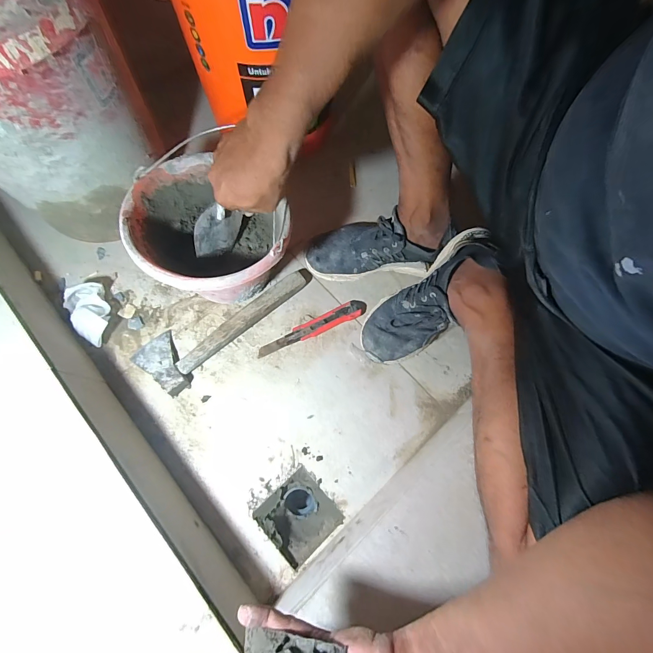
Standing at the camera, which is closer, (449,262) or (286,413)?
(449,262)

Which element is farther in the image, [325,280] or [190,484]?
[325,280]

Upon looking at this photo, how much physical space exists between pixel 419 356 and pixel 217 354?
365 mm

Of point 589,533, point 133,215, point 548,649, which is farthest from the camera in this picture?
point 133,215

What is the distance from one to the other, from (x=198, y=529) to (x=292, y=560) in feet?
0.483

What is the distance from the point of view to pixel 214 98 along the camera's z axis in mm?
616

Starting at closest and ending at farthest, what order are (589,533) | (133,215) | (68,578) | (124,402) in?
(589,533), (68,578), (133,215), (124,402)

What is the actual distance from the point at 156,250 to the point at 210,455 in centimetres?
33.9

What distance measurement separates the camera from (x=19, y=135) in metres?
0.417

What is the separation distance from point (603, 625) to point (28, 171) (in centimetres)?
77.1

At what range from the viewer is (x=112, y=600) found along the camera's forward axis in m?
0.375

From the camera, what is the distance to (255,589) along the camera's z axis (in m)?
0.463

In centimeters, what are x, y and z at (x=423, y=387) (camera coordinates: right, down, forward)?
(17.0, 10.7, 57.7)

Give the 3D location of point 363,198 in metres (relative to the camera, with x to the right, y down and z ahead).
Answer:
(0.080, -0.280, 0.716)

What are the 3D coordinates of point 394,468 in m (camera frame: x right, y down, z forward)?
(0.109, 0.230, 0.528)

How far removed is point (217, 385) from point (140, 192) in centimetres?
33.1

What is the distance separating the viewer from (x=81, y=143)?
1.516ft

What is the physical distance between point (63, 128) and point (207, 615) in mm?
626

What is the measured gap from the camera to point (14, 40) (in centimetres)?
33.7

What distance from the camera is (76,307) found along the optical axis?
560 mm

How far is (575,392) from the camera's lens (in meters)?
0.325

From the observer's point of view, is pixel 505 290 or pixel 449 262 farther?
pixel 449 262

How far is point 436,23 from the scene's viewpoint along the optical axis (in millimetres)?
342
